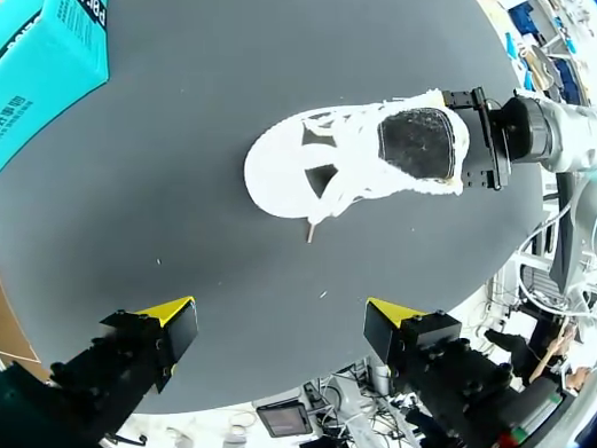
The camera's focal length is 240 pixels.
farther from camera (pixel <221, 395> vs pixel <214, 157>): pixel <221, 395>
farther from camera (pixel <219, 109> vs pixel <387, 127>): pixel <219, 109>
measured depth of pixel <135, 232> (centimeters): 21
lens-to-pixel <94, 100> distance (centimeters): 18
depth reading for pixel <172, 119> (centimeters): 21
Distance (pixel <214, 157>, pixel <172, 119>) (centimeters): 6
